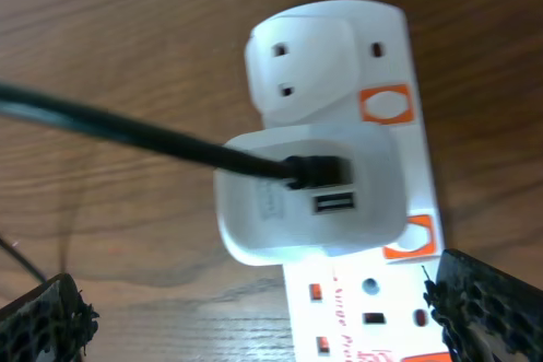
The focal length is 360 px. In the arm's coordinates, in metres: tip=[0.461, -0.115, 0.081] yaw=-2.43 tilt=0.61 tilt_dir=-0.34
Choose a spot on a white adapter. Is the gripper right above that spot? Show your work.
White adapter: at (283, 224)
Going straight down, the gripper lands at: (276, 268)
Offset right in the picture ≈ 0.004 m
Offset up in the picture ≈ 0.017 m
Picture right, in the arm's axes = (cos(yaw), sin(yaw)) = (cos(-2.43), sin(-2.43)) = (-0.757, -0.653)
Picture up, in the arm's axes = (-sin(yaw), cos(yaw)) = (0.653, -0.757)
Move = offset right * picture right + offset up * picture up = 0.004 * (-0.757, -0.653) + 0.017 * (0.653, -0.757) = (0.008, -0.015) m
Goal = tip + move = (0.461, -0.115) + (0.008, -0.015) = (0.469, -0.130) m
Distance to move = sqrt(0.008^2 + (-0.015)^2) = 0.017 m
Lined up (within 0.02 m)? 0.017 < 0.02, so yes
